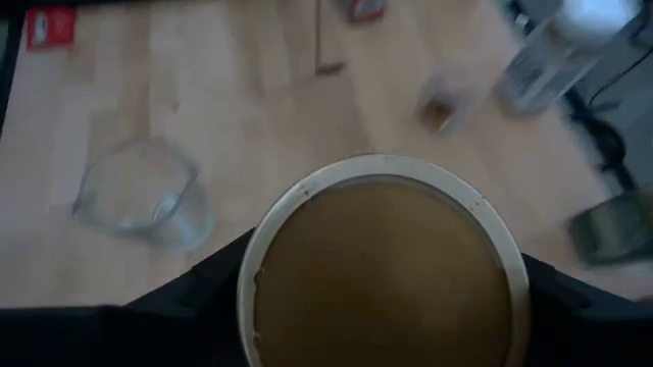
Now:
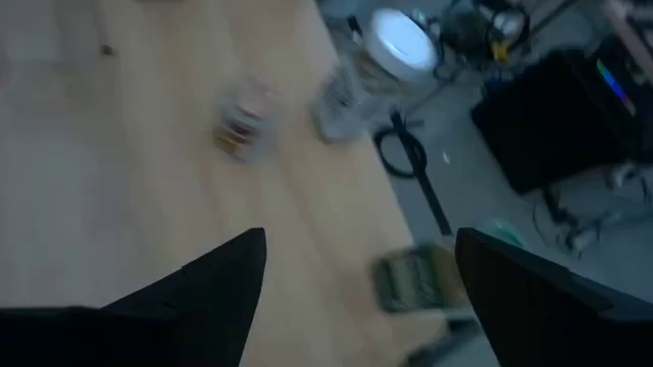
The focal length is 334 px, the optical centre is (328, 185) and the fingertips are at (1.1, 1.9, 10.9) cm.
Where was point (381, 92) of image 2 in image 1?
[580, 58]
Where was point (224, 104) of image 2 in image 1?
[433, 87]
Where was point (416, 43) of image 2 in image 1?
[611, 4]
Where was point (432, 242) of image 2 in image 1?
[637, 191]
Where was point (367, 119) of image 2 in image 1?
[561, 89]
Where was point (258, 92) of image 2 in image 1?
[459, 73]
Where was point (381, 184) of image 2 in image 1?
[571, 150]
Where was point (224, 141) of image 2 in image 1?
[430, 117]
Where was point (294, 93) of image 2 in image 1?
[482, 77]
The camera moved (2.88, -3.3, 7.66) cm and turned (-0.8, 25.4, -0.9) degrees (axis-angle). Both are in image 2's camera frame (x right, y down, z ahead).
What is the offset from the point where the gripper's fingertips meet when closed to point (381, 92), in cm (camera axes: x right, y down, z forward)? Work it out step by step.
Match in image 1: (580, 58)
Lens distortion: small, but there's too little parallax to triangulate reliably
Depth by eye ≈ 23.0 cm
Right of the camera = (x - centre x) · depth / focal length = (381 - 328) · 23.0 / 334 = 3.6 cm
Down from the camera = (y - centre y) · depth / focal length = (92 - 185) · 23.0 / 334 = -6.4 cm
From the fingertips = (right, down, depth) - fingertips = (3.6, -6.4, 23.0) - (1.1, 1.9, 10.9) = (2.5, -8.3, 12.1) cm
If I closed now, would that point be between the fingertips? no
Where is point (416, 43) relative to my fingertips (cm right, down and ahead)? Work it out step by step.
Match in image 1: (611, 4)
Lens distortion: small
Without the rotation = (611, 4) rotated by (0.8, -25.4, 0.9) degrees = (420, 40)
Parallax in x = 420 - 416 = 4 px, too small to triangulate
Depth by eye ≈ 22.0 cm
Right of the camera = (x - centre x) · depth / focal length = (416 - 328) · 22.0 / 334 = 5.8 cm
Down from the camera = (y - centre y) · depth / focal length = (43 - 185) · 22.0 / 334 = -9.4 cm
From the fingertips = (right, down, depth) - fingertips = (5.8, -9.4, 22.0) - (1.1, 1.9, 10.9) = (4.7, -11.3, 11.1) cm
If I closed now, would that point be between the fingertips? no
